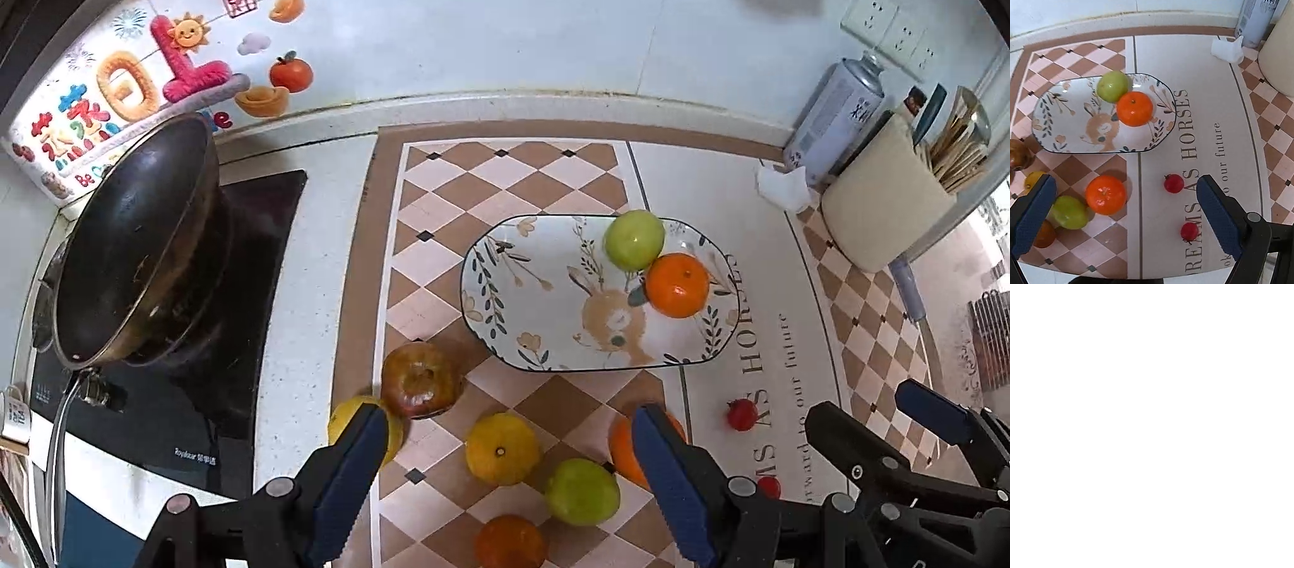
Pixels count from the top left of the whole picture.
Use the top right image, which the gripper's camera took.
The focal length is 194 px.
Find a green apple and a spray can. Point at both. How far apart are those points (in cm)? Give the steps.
Green apple: at (1113, 86), depth ≈ 33.6 cm
Spray can: at (1260, 5), depth ≈ 29.8 cm
Difference across the image ≈ 38.7 cm
Depth difference = 33.6 − 29.8 = 3.8 cm
Total distance = √(difference across the image² + depth difference²) = √(38.7² + 3.8²) = 38.9 cm
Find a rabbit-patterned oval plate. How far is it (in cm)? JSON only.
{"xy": [1051, 105], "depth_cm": 39.2}
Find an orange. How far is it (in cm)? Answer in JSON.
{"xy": [1135, 109], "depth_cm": 31.6}
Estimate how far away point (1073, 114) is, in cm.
38.3
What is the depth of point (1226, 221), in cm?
6.9
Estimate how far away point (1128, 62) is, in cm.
43.1
